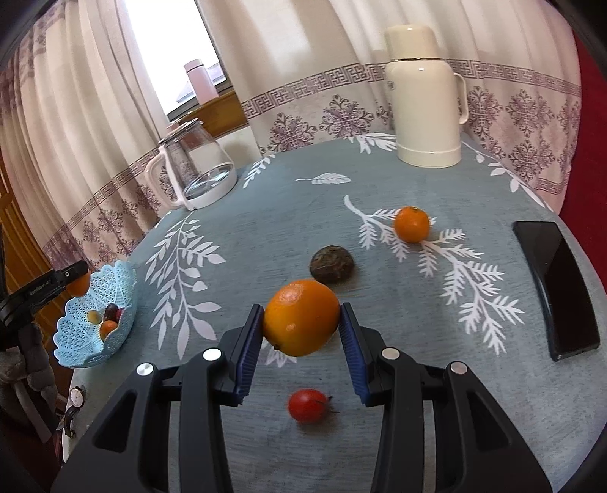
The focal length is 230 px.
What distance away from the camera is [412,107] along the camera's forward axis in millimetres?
280

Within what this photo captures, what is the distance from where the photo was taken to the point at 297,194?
37.3 cm

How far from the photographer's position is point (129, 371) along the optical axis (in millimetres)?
205

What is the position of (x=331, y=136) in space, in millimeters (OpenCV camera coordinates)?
(80, -305, 572)

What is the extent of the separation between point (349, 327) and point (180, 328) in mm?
228

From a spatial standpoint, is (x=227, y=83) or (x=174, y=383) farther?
(x=227, y=83)

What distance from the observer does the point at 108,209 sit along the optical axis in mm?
683

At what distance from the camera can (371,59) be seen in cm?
41.2

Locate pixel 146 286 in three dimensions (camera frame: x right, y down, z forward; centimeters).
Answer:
(-26.5, 6.2, 33.2)

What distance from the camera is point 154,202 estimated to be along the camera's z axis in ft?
2.330

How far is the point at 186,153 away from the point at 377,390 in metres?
0.536

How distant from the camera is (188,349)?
0.216m

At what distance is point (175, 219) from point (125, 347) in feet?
1.121

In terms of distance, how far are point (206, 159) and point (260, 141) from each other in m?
0.160

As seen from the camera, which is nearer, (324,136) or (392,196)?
(392,196)

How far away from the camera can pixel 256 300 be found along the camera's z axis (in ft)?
0.794

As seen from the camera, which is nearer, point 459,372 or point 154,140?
point 459,372
